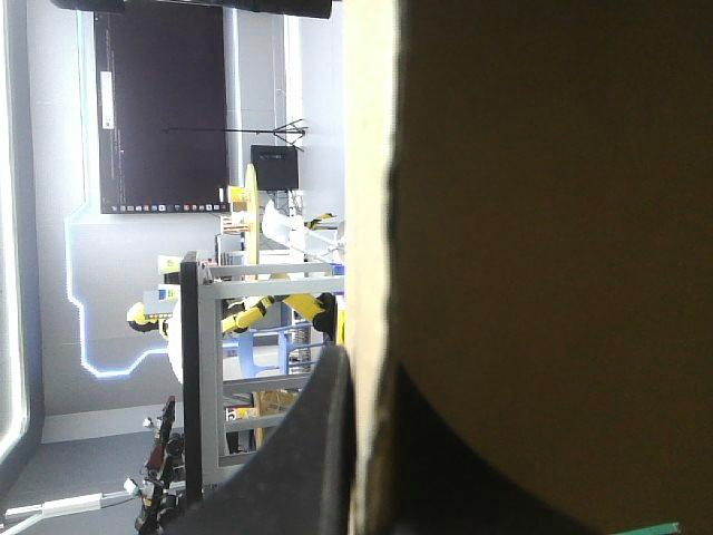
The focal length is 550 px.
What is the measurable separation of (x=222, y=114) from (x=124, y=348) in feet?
8.992

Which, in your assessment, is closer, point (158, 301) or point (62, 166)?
point (158, 301)

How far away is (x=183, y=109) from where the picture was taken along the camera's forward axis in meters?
5.747

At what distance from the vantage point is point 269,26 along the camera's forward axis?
5.828 meters

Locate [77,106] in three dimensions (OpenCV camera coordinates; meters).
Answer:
(-2.740, -1.336, 5.548)

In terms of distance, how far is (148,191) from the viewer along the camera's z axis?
5.795 metres

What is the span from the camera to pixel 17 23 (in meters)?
5.223

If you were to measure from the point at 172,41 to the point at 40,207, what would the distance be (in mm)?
2138

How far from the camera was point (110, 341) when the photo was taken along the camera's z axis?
5969 millimetres

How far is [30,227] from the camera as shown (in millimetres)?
5578

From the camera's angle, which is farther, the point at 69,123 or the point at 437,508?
the point at 69,123

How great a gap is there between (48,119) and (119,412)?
10.307 ft

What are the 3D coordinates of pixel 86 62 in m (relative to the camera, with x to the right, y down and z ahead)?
(-2.626, -1.753, 5.497)

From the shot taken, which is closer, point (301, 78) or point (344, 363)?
point (344, 363)

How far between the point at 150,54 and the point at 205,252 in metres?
2.111

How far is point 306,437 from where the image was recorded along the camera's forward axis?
0.265ft

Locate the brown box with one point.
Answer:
(535,223)

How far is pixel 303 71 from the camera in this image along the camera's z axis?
582.4 centimetres
